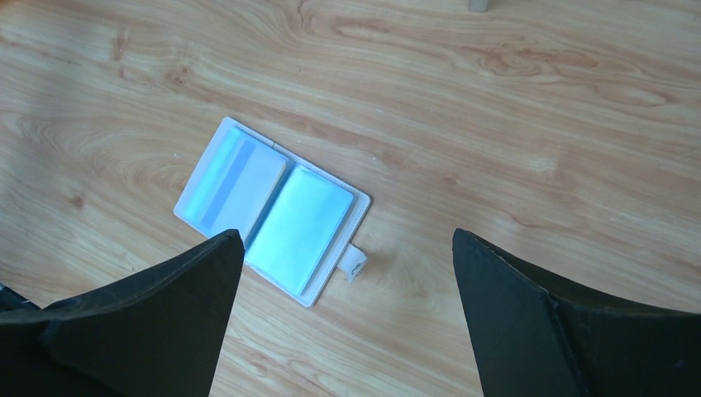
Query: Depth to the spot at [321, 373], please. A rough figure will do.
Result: Roughly 286 millimeters.
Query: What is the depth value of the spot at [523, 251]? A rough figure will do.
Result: Roughly 258 millimeters.
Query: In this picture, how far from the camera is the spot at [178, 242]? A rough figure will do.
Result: Roughly 331 millimeters.
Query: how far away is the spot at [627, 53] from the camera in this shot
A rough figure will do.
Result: Roughly 254 millimeters.
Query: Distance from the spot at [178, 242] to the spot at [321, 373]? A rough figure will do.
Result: Roughly 175 millimeters.
